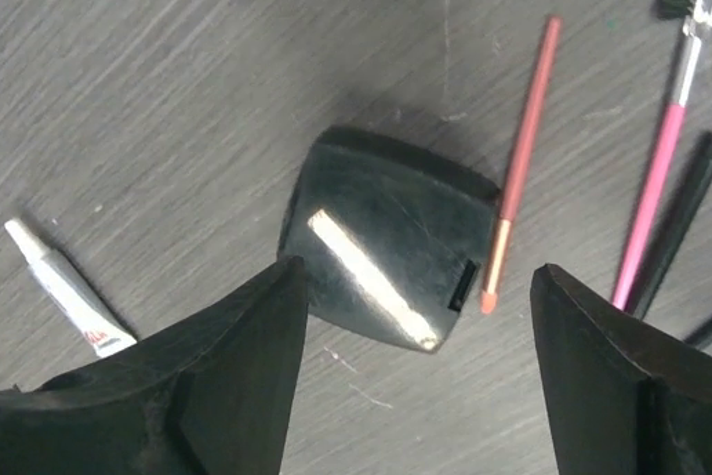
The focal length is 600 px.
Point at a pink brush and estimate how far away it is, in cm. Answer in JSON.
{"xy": [665, 162], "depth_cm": 18.8}
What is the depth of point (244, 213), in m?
0.222
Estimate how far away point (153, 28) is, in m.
0.200
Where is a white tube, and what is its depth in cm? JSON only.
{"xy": [65, 286], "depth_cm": 23.6}
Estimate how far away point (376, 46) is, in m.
0.192
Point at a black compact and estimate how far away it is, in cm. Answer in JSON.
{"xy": [389, 238], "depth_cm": 19.5}
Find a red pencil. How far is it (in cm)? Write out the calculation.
Position in the image: (520, 162)
Edges: (484, 312), (555, 15)
Span in the image = sqrt((555 - 484)**2 + (312 - 15)**2) = 305 px
Real span ~ 10.5 cm
Distance from the camera = focal length * real span / span in the image = 600 * 10.5 / 305 = 20.7 cm
